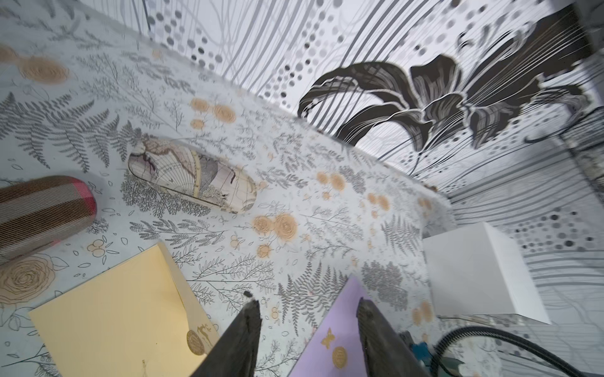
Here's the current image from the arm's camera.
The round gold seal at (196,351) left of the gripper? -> Yes.
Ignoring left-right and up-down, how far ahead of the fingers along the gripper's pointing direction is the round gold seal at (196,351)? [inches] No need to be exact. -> Around 3 inches.
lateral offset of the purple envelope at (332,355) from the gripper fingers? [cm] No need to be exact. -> Right 4 centimetres.
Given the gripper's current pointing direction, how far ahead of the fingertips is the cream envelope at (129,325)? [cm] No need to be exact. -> Around 7 centimetres.
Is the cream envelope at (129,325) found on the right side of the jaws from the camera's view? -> No.
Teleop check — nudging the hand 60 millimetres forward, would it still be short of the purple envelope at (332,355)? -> Yes.
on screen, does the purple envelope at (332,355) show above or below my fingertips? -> Below.
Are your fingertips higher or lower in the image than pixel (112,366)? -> Higher.
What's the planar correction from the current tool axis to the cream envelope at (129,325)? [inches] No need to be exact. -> Left 7 inches and down 5 inches.
